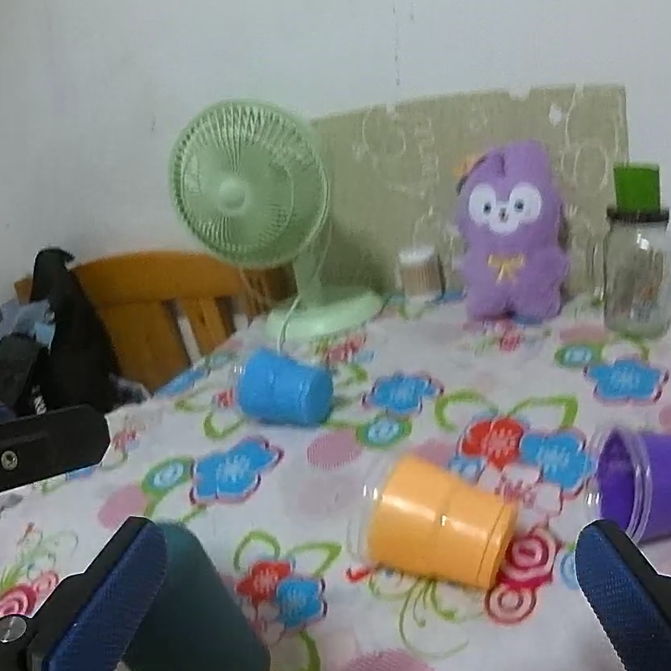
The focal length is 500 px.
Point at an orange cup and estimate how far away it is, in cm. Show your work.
Location: (434, 526)
Edges: (373, 502), (505, 551)
Size in pixels = sqrt((505 - 373)^2 + (551 - 502)^2) = 141 px
True size ≈ 7.4 cm
Distance from the camera = focal length * true size / size in pixels = 500 * 7.4 / 141 = 26.2 cm
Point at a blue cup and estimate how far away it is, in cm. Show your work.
Location: (278, 388)
Edges: (239, 377), (331, 407)
Size in pixels = sqrt((331 - 239)^2 + (407 - 377)^2) = 97 px
True size ≈ 8.9 cm
Distance from the camera = focal length * true size / size in pixels = 500 * 8.9 / 97 = 45.9 cm
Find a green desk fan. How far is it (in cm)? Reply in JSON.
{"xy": [246, 174], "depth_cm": 52.3}
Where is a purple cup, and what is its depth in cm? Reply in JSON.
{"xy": [656, 482], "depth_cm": 22.6}
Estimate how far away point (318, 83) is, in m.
0.634
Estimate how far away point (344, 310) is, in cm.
67.6
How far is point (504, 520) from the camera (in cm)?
24.4
